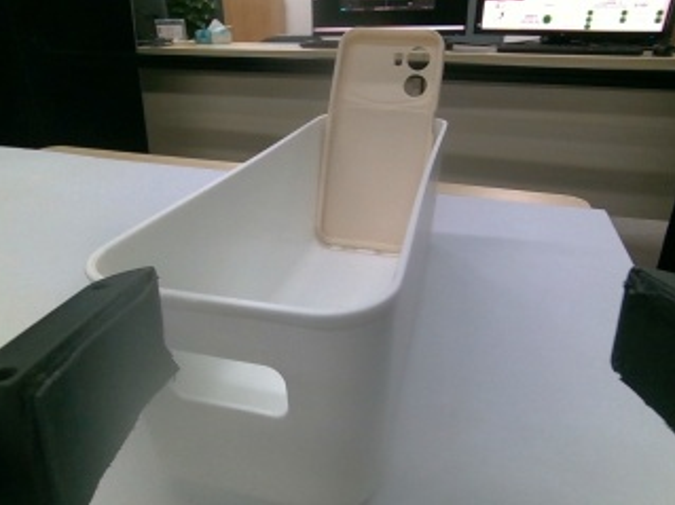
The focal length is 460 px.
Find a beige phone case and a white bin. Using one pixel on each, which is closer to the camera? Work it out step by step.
Beige phone case: pixel (388, 66), depth ≈ 35.5 cm
White bin: pixel (282, 320), depth ≈ 12.0 cm
Compare the depths: 12.0 < 35.5
Closer: white bin
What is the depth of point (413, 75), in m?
0.351
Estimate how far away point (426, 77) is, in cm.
34.9
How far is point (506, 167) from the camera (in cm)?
153.5
